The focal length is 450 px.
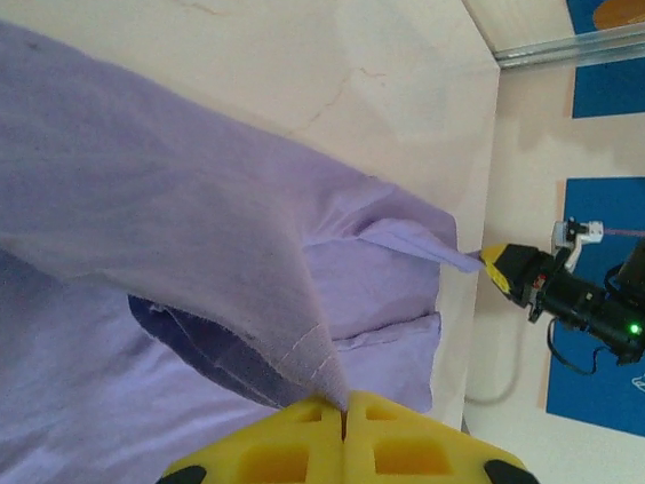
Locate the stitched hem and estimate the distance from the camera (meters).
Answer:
(309,357), 0.096 meters

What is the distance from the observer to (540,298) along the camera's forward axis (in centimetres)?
52.0

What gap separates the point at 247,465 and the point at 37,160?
7.91 inches

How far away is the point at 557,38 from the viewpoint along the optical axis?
0.791 meters

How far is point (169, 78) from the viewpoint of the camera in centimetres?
29.1

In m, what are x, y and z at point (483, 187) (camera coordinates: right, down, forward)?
(0.288, -0.098, 0.797)

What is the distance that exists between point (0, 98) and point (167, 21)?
0.117 meters

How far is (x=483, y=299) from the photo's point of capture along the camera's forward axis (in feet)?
2.774

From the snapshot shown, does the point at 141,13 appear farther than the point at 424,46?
No

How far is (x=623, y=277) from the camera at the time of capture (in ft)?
1.583

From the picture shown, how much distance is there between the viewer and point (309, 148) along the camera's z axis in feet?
1.325

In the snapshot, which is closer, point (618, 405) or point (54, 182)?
point (54, 182)

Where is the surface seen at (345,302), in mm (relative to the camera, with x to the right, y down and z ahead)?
(24, 62, 463)

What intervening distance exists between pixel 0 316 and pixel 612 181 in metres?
0.849

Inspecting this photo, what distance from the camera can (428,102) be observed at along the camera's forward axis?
0.600m

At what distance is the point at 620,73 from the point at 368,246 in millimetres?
616

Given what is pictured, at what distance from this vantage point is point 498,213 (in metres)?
0.848

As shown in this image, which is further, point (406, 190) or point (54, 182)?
point (406, 190)
